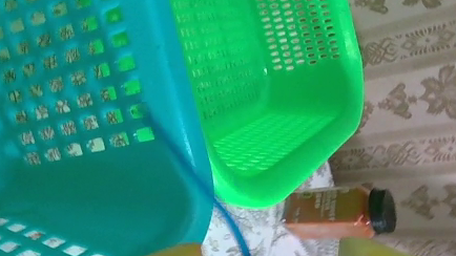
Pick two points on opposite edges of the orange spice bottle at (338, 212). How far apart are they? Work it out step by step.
True size ≈ 11.2 cm
Opposite edges: (282, 215), (395, 211)
Size in the image = √((395 - 282)² + (215 - 211)²) = 113 px
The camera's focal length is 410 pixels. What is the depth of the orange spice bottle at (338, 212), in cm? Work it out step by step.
Distance from the camera = focal length · true size / size in the image = 410 · 11.2 / 113 = 40.6 cm
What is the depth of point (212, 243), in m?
0.332
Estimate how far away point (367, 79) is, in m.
0.558
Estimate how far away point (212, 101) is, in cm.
35.8
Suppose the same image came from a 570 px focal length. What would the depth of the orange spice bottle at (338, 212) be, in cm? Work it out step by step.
Distance from the camera = focal length · true size / size in the image = 570 · 11.2 / 113 = 56.5 cm
